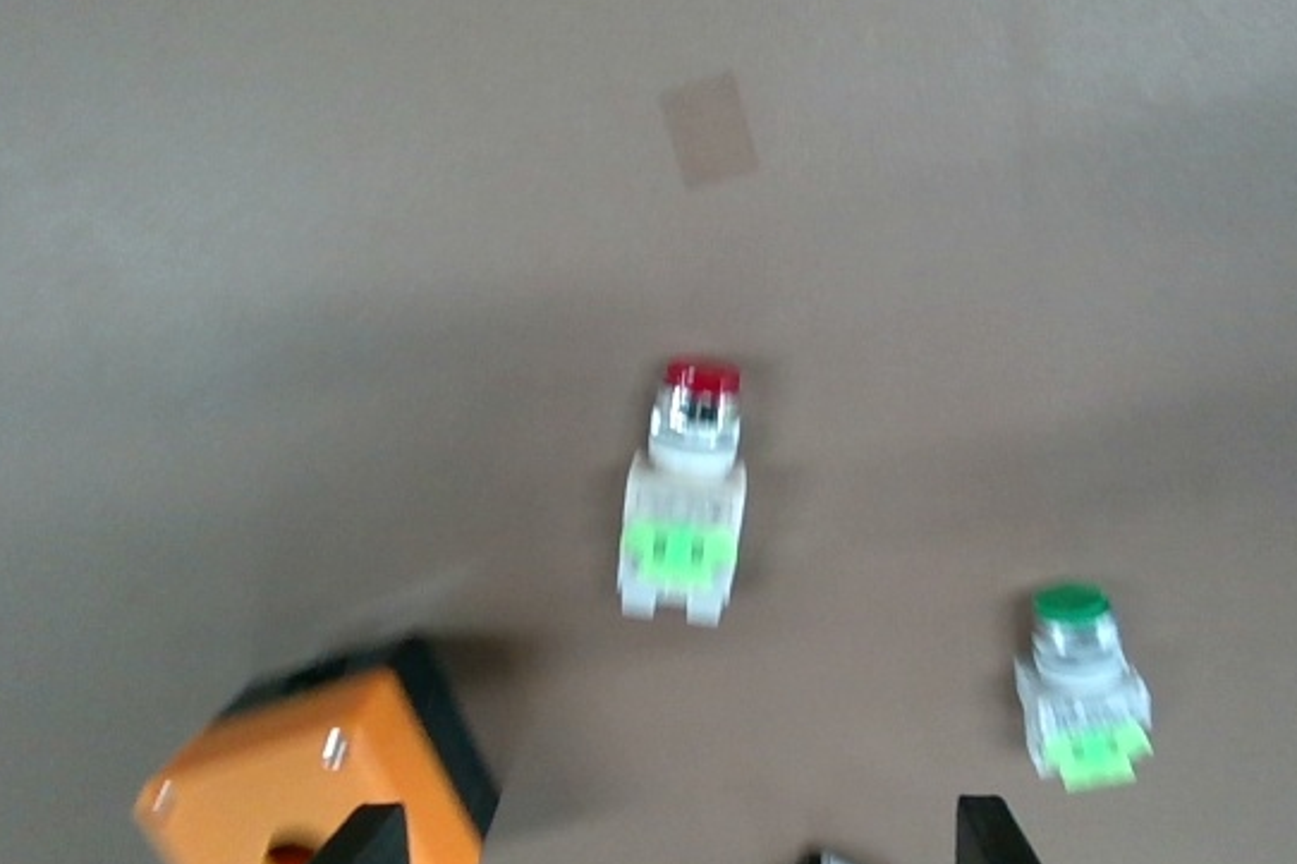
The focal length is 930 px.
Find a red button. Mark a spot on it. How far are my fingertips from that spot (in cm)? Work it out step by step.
Where the fingertips would meet: at (688, 820), depth ≈ 16.4 cm
Red button: at (690, 515), depth ≈ 28.8 cm
Ahead = object depth − fingertip depth = 28.8 − 16.4 = 12.4 cm
Right of the fingertips ≈ -0.7 cm
Down from the fingertips ≈ -4.8 cm
Total distance = √(ahead² + right² + down²) = √(12.4² + (-0.7)² + (-4.8)²) = 13.3 cm
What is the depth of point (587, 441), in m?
0.305
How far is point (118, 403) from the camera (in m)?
0.297
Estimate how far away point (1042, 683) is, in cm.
31.5
